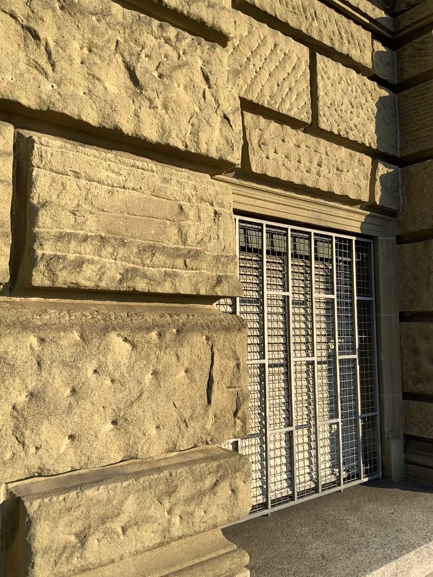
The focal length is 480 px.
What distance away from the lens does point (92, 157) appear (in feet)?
4.88

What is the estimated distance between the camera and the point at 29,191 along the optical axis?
52.9 inches

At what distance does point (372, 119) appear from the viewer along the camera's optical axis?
309 centimetres

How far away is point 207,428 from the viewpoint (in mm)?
1582

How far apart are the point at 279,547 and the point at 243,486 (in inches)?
21.5

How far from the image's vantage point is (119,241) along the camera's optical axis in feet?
4.89

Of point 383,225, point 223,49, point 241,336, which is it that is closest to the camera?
point 241,336

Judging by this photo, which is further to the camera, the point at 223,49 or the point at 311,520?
the point at 311,520

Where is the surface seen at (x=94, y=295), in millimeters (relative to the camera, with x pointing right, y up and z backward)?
(-380, -41, -1505)

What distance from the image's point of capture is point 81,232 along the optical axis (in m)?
1.41

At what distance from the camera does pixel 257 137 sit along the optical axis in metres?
2.40

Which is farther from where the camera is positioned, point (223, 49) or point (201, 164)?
point (201, 164)

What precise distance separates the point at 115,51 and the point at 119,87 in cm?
12

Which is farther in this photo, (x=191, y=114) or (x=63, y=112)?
(x=191, y=114)

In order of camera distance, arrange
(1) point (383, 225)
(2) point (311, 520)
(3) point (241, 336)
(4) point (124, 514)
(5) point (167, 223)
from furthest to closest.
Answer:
(1) point (383, 225)
(2) point (311, 520)
(3) point (241, 336)
(5) point (167, 223)
(4) point (124, 514)

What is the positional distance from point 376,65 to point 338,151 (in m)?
0.78

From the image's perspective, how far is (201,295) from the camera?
1.74m

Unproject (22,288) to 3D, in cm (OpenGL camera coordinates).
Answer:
(-54, -2, -135)

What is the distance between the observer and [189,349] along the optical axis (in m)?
1.58

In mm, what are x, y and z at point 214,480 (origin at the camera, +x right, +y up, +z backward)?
(-4, -655, -1585)

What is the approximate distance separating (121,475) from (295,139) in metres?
1.90

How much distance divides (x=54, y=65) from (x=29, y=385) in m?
0.92

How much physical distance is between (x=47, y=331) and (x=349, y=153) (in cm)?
221
